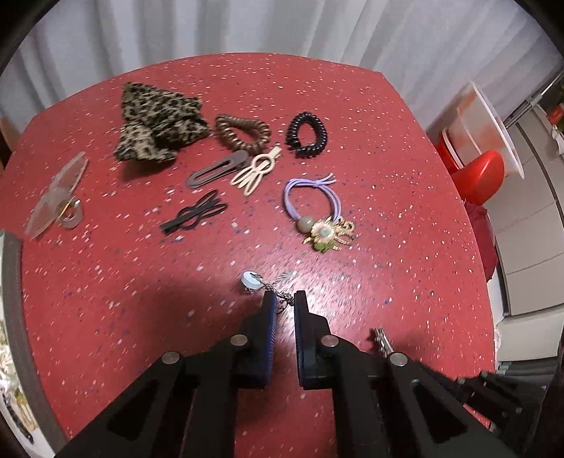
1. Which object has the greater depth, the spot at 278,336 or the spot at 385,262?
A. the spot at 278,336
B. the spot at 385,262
B.
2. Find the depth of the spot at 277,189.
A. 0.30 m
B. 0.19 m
B.
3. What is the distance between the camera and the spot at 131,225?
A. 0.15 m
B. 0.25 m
A.
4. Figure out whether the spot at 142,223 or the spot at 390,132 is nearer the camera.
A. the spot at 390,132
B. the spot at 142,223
B.
